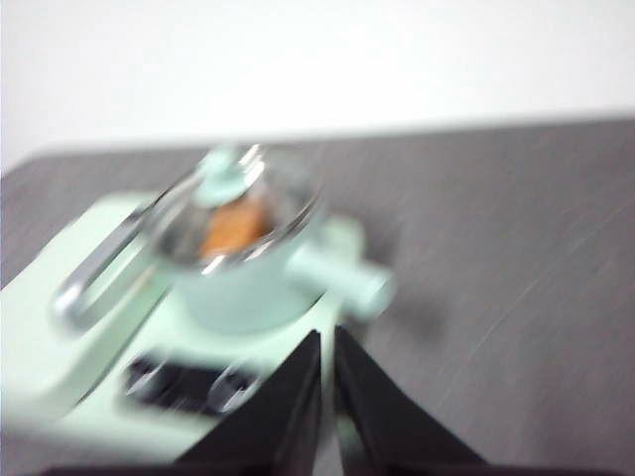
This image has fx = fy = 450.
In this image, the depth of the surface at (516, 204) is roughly 553 millimetres.
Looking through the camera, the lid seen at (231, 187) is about 377 millimetres away.
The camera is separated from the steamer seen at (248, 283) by 354 millimetres.
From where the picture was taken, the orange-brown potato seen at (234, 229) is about 384 millimetres away.
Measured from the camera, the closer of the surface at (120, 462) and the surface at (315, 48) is the surface at (120, 462).
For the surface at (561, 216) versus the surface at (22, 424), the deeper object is the surface at (561, 216).
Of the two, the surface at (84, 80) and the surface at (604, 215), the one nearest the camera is the surface at (604, 215).
